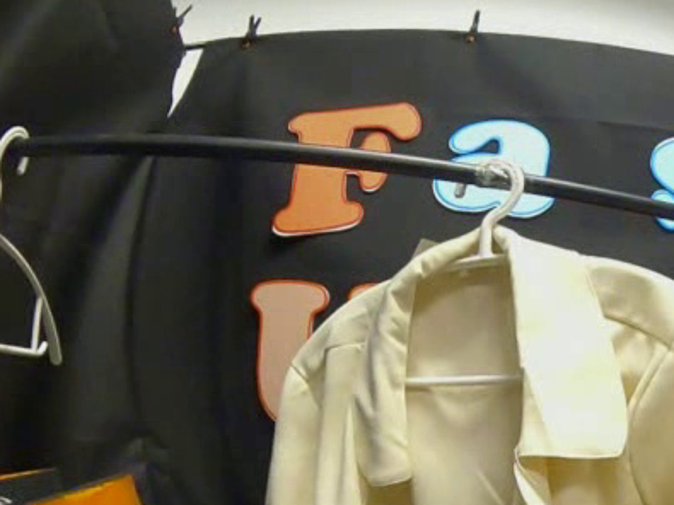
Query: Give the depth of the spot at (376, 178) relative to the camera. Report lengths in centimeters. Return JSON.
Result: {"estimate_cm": 113}
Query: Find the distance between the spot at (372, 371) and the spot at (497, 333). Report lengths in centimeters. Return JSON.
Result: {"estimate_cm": 10}
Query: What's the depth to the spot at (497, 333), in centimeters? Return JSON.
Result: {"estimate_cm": 41}
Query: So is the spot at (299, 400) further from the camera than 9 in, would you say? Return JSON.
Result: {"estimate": true}
